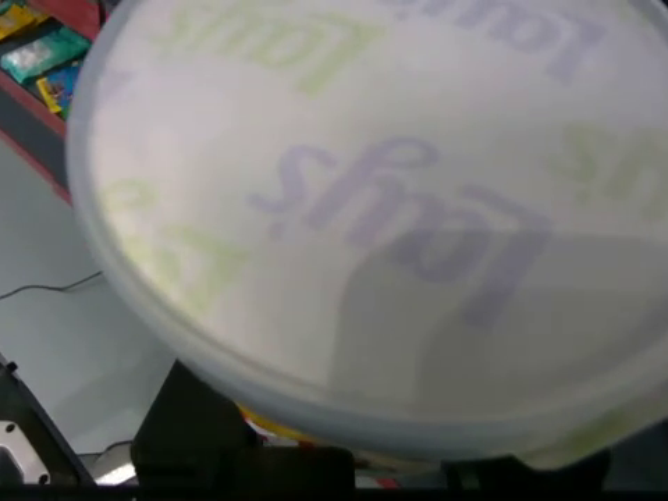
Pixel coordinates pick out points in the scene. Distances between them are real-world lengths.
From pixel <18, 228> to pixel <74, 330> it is 47 cm.
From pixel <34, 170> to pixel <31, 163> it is 8 cm.
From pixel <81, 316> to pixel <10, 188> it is 63 cm.
